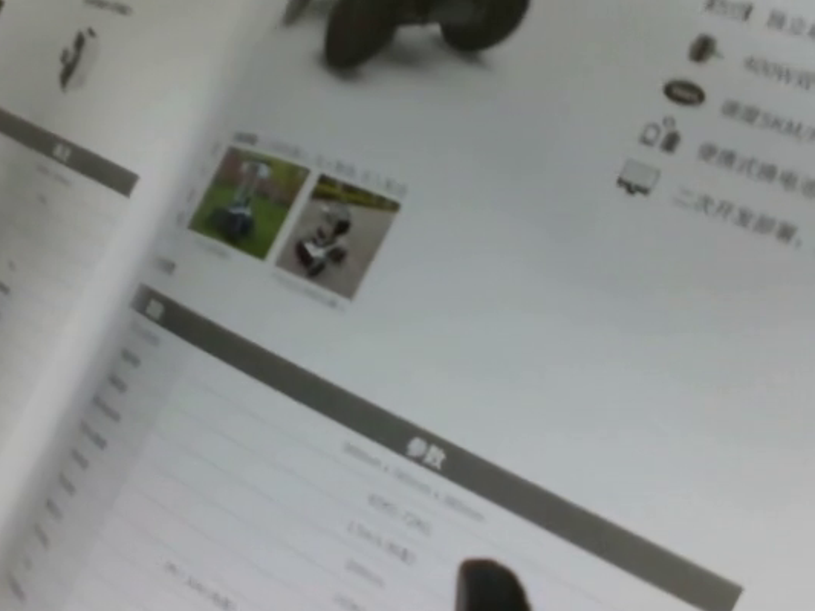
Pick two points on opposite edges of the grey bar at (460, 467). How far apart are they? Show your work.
True size ≈ 17.4 cm
Edge pixels: (133, 301), (735, 606)
Size in the image = √((735 − 133)² + (606 − 301)²) = 675 px
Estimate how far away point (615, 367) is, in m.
0.202
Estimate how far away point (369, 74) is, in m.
0.243
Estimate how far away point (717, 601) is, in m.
0.186
